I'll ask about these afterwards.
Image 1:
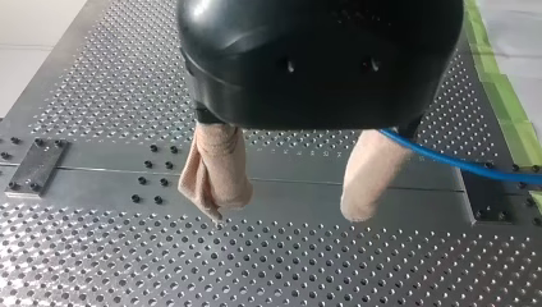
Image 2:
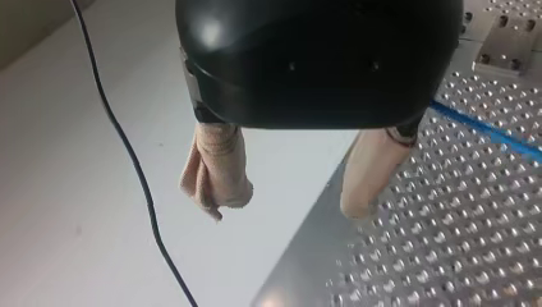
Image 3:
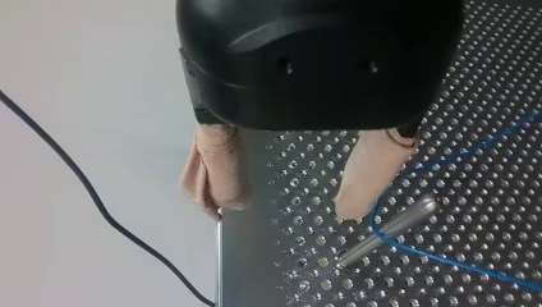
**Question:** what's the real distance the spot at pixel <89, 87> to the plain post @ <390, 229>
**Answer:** 327 millimetres

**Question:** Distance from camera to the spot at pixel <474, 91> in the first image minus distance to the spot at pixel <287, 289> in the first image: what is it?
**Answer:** 197 millimetres

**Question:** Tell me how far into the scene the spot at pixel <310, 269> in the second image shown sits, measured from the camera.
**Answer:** 336 millimetres

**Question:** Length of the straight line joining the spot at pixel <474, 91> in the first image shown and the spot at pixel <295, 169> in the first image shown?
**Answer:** 338 millimetres

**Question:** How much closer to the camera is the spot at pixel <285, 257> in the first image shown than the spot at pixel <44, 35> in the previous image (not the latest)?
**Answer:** 1527 millimetres

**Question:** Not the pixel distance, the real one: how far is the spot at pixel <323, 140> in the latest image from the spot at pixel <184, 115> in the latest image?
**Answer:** 149 millimetres

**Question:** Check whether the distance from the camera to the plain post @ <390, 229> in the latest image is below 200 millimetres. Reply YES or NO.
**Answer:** NO

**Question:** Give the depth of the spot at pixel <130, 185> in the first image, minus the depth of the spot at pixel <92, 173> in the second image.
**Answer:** -846 millimetres

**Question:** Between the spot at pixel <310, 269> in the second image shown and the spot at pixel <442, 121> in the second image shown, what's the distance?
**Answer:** 218 millimetres

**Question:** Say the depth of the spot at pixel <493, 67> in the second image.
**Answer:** 443 millimetres

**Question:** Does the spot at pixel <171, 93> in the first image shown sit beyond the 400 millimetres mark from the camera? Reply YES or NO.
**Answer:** YES

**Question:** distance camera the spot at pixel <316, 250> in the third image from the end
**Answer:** 463 millimetres

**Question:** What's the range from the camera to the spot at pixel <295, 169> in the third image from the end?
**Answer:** 537 millimetres

